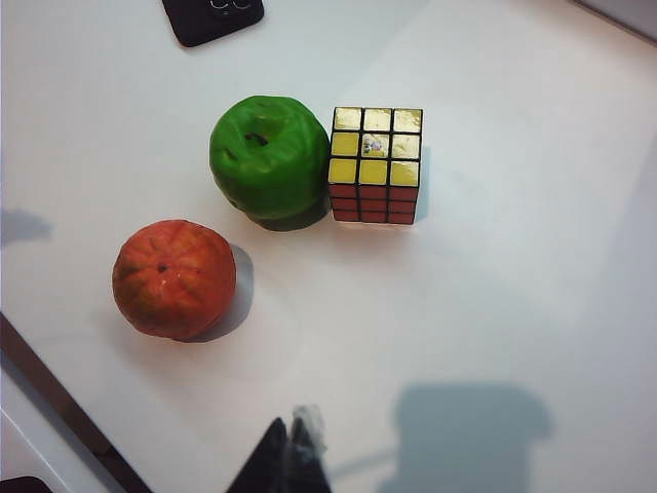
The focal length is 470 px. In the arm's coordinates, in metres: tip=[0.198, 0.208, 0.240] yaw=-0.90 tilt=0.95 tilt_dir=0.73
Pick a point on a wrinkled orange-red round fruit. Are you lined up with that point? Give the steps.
Wrinkled orange-red round fruit: pixel (175, 267)
Spot straight below the gripper: (349, 437)
Error right in the image ≈ -0.095 m
Error up in the image ≈ 0.087 m
Image right, in the arm's axes = (cos(yaw), sin(yaw)) = (cos(-0.90), sin(-0.90)) = (0.622, -0.783)
Image up, in the arm's axes = (-sin(yaw), cos(yaw)) = (0.783, 0.622)
Move = error right * image right + error up * image up = -0.095 * (0.622, -0.783) + 0.087 * (0.783, 0.622) = (0.009, 0.128) m
Goal = tip + move = (0.198, 0.208) + (0.009, 0.128) = (0.207, 0.336) m
Length of the move = sqrt(0.009^2 + 0.128^2) = 0.128 m
Lined up (within 0.02 m)? 0.128 >= 0.02, so no
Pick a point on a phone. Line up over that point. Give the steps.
Phone: pixel (199, 21)
Spot straight below the gripper: (349, 437)
Error right in the image ≈ -0.130 m
Error up in the image ≈ 0.327 m
Image right, in the arm's axes = (cos(yaw), sin(yaw)) = (cos(-0.90), sin(-0.90)) = (0.622, -0.783)
Image up, in the arm's axes = (-sin(yaw), cos(yaw)) = (0.783, 0.622)
Move = error right * image right + error up * image up = -0.130 * (0.622, -0.783) + 0.327 * (0.783, 0.622) = (0.175, 0.305) m
Goal = tip + move = (0.198, 0.208) + (0.175, 0.305) = (0.373, 0.513) m
Length of the move = sqrt(0.175^2 + 0.305^2) = 0.352 m
Lined up to begin with (within 0.02 m)? 0.352 >= 0.02, so no
